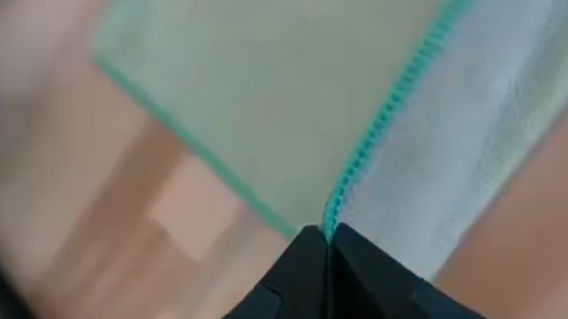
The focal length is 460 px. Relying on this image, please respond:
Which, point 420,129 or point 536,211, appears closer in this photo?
point 536,211

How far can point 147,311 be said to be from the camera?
25.6 cm

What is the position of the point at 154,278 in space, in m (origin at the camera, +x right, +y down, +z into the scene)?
(-0.073, 0.068, 0.257)

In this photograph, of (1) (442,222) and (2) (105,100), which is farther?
(2) (105,100)

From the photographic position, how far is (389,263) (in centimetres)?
8.2

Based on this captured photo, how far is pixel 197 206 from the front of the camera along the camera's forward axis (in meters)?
0.251

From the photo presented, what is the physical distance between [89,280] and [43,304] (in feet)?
0.136

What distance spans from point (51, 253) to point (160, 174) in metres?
0.096

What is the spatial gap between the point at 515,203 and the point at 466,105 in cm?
4.7

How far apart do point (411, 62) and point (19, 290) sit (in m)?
0.279

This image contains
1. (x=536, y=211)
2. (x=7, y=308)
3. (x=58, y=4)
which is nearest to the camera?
(x=536, y=211)

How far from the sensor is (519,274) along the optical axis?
0.189m

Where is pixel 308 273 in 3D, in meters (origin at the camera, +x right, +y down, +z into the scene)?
(0.004, 0.019, 0.078)

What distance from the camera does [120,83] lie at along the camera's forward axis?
28.0cm

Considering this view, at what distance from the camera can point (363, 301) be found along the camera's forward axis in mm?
73

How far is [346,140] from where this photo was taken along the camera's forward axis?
22.3 centimetres

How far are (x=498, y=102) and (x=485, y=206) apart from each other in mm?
46

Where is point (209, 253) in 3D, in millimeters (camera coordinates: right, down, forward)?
(-40, 51, 245)

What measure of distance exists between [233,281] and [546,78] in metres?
0.174

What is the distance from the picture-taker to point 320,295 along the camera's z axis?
71 mm

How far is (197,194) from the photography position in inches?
9.92

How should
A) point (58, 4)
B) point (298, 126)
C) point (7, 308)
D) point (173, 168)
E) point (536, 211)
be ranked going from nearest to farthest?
point (536, 211), point (298, 126), point (173, 168), point (7, 308), point (58, 4)
